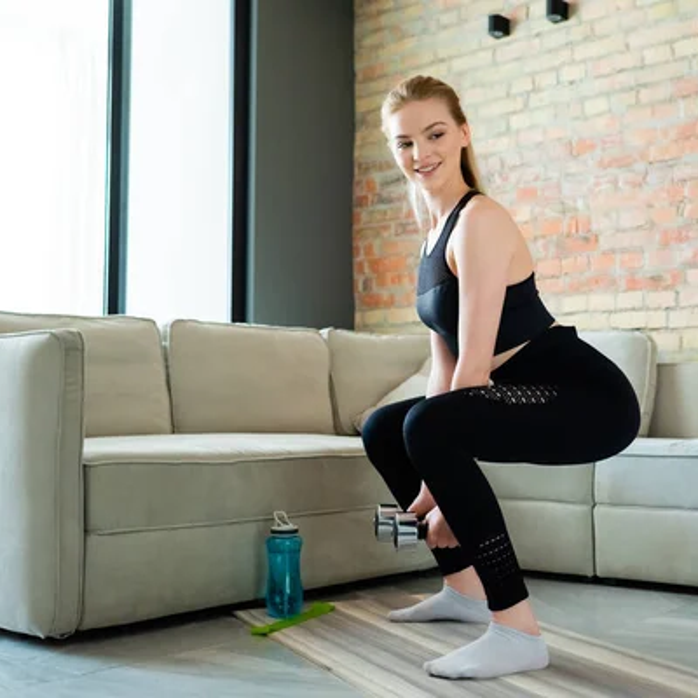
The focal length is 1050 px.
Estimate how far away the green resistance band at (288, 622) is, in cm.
244.3
